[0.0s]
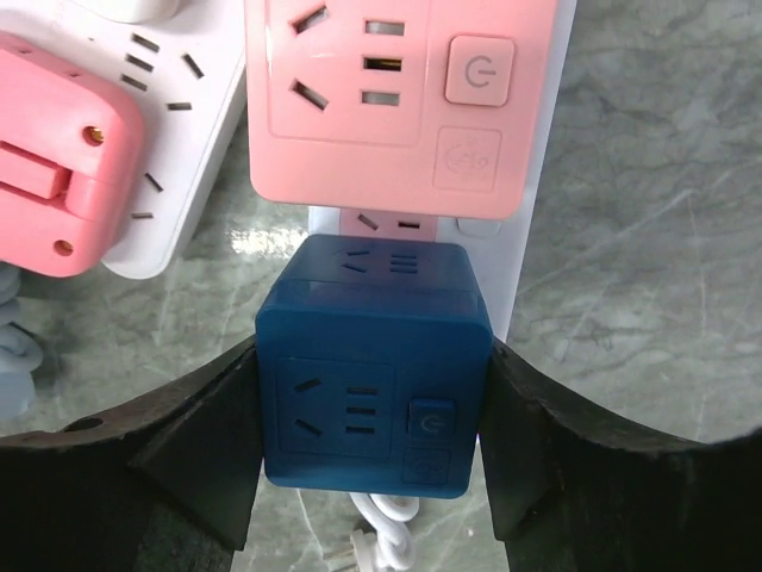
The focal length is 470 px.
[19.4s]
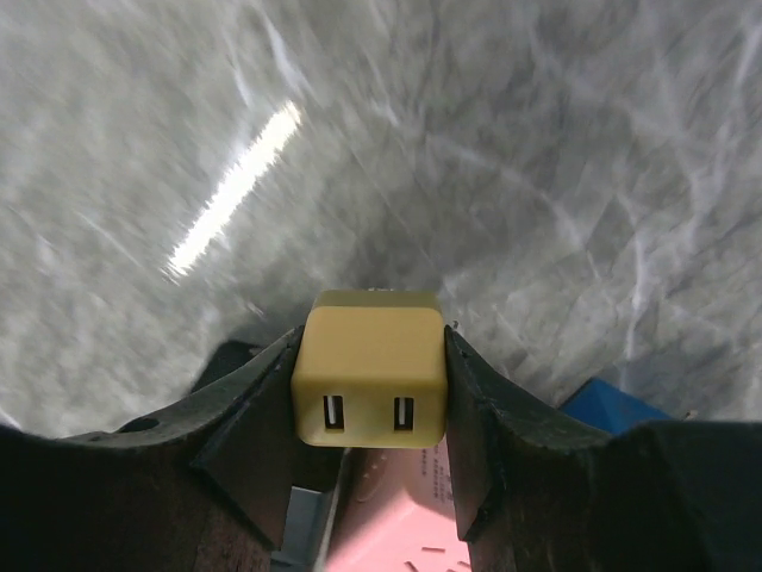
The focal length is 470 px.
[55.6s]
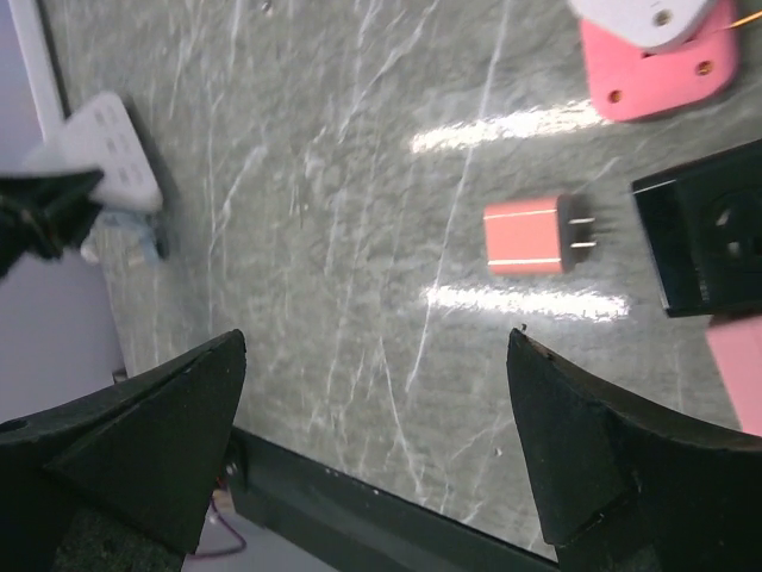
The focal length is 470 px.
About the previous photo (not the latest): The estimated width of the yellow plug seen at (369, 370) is 1.4 inches.
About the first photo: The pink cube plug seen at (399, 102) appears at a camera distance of 3.7 inches.
